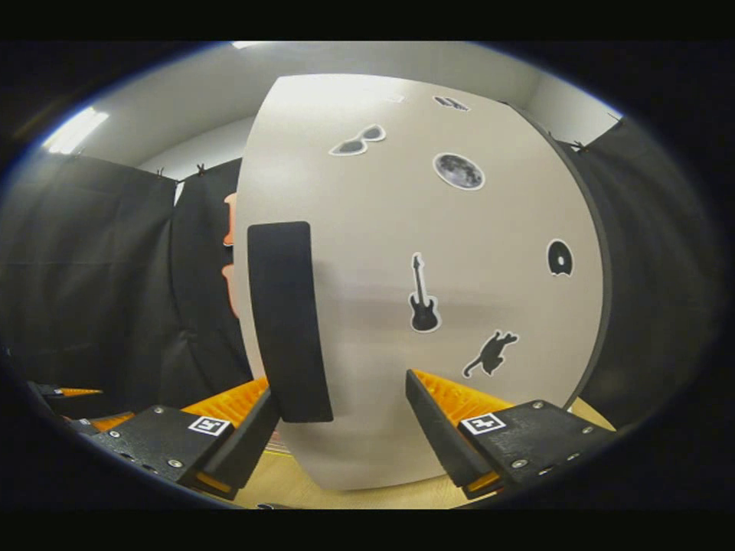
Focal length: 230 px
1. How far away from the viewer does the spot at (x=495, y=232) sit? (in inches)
From the lens, the spot at (x=495, y=232) is about 6.4 inches away.
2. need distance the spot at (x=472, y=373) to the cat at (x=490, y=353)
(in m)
The cat at (x=490, y=353) lies at a distance from the spot at (x=472, y=373) of about 0.023 metres.
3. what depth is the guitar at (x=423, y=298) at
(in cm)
The estimated depth of the guitar at (x=423, y=298) from the camera is 15.3 centimetres.
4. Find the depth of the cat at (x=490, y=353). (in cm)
The cat at (x=490, y=353) has a depth from the camera of 15.6 centimetres.
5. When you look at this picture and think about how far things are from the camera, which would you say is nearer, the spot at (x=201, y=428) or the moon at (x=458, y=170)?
Between the spot at (x=201, y=428) and the moon at (x=458, y=170), the lens is nearest to the spot at (x=201, y=428).
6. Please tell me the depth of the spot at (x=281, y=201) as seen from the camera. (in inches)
The camera sees the spot at (x=281, y=201) at a depth of 5.8 inches.
